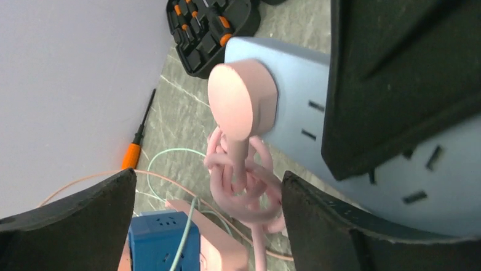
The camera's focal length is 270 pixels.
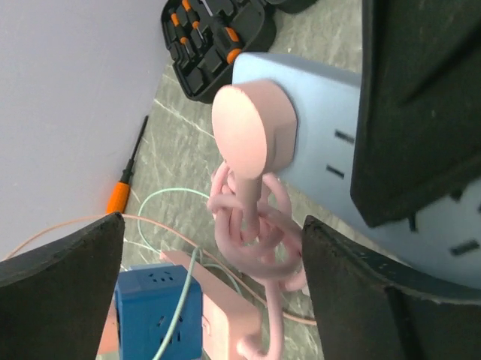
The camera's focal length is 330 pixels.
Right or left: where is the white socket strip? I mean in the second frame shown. right
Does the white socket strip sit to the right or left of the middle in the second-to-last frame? right
